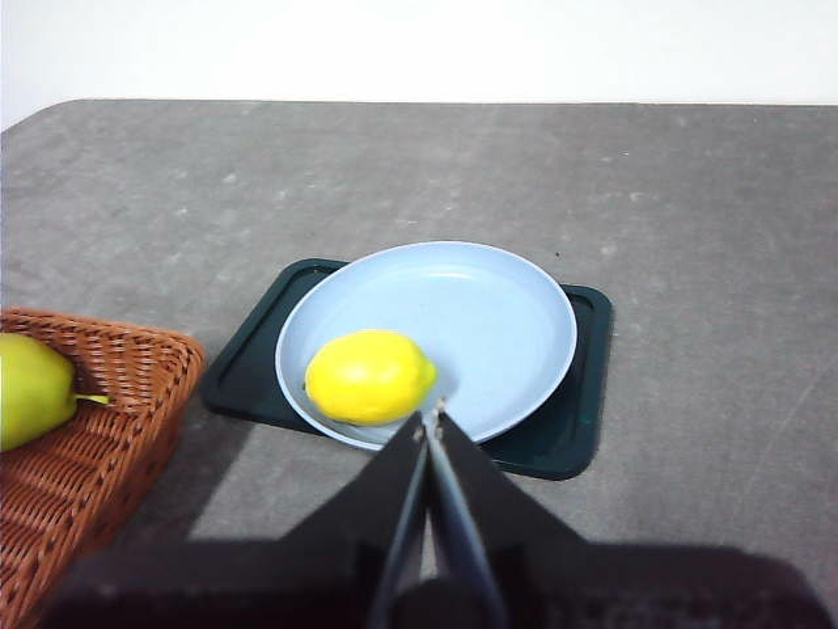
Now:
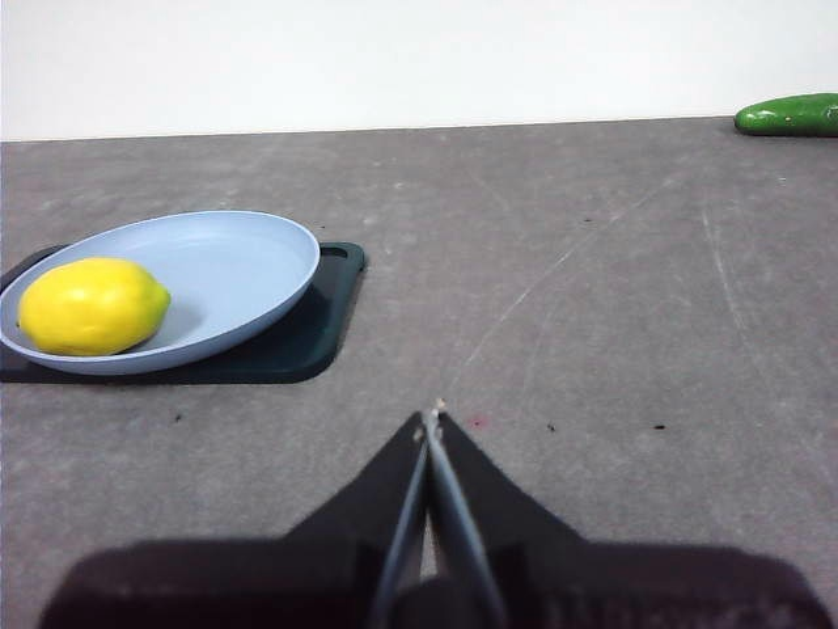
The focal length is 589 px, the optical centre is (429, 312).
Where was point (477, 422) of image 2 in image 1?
hidden
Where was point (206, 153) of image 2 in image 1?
[421, 132]
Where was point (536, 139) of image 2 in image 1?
[800, 132]
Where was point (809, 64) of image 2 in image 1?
out of view
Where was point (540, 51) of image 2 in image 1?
[820, 22]
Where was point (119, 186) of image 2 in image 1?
[345, 174]
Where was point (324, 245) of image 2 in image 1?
[568, 293]
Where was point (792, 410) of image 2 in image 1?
out of view
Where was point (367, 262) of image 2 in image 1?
[613, 316]
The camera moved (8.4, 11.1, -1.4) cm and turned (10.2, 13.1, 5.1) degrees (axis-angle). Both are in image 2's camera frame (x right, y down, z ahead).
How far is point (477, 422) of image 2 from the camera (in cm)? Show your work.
In image 1: hidden, so can't triangulate
Depth by eye ≈ 30.2 cm
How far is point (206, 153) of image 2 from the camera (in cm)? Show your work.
In image 1: (421, 132)
Lens distortion: small
Without the rotation = (421, 132) rotated by (-10.2, -13.1, -5.1) degrees = (275, 246)
Disparity in y = 246 - 153 = 93 px
Pixels from centre = 246 - 312 = -66 px
Depth = (focal length * move down - pixels from centre * move ahead) / disparity = (589 * 11.1 - (-66) * (-1.4)) / 93 = (6537.9 - 92.4) / 93 = 6445.5 / 93 = 69.3 cm
